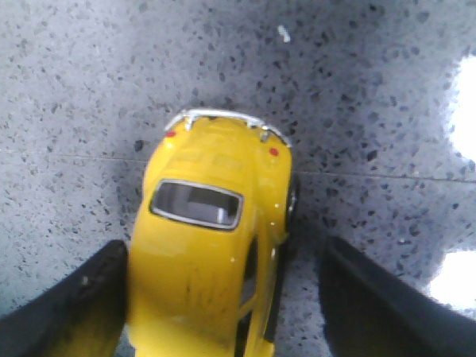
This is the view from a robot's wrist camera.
how far to the beetle from the fingertips
I need it in centimeters. No need to be exact. Answer in a sentence. Answer: From the fingertips, the distance to the beetle comes to 2 centimetres.
